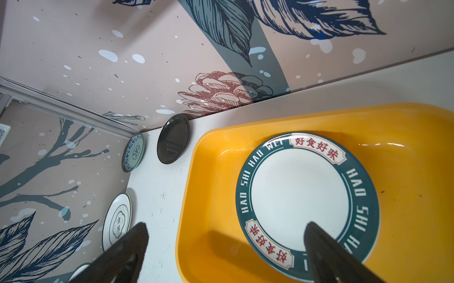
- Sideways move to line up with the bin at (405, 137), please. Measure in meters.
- 0.219 meters right
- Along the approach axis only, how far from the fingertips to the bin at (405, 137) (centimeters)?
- 10.9 centimeters
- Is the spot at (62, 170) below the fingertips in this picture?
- no
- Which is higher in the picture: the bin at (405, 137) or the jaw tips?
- the bin at (405, 137)
